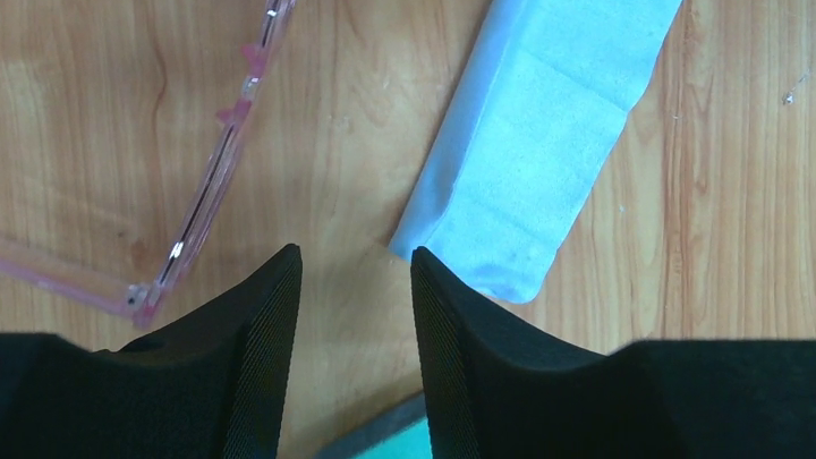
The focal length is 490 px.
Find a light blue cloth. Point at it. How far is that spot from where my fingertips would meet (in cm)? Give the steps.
Where the fingertips would meet: pixel (353, 253), depth ≈ 14.9 cm
Light blue cloth: pixel (555, 79), depth ≈ 17.3 cm
Forward = object depth - fingertip depth = 17.3 - 14.9 = 2.4 cm
Right of the fingertips ≈ 7.2 cm
Down from the fingertips ≈ -5.8 cm
Straight-line distance = sqrt(forward^2 + right^2 + down^2) = sqrt(2.4^2 + 7.2^2 + (-5.8)^2) = 9.6 cm
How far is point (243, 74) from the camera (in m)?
0.167
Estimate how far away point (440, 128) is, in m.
0.174
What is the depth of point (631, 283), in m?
0.184
